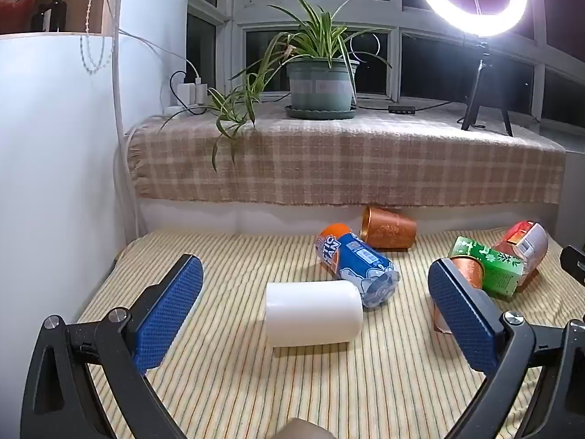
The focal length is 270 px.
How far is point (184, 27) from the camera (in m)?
0.60
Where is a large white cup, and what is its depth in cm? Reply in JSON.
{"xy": [323, 311], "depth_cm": 23.9}
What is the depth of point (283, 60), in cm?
44.2
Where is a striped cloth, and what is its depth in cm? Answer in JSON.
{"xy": [391, 392], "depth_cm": 19.7}
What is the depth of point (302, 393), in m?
0.20
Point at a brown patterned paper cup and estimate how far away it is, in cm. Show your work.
Pixel: (384, 230)
Endpoints: (383, 248), (393, 212)
Apparent size = √((393 − 383)² + (248 − 212)²) = 37 px
True size ≈ 6.1 cm
Depth = focal length × true size ÷ apparent size = 270 × 6.1 ÷ 37 = 44.5 cm
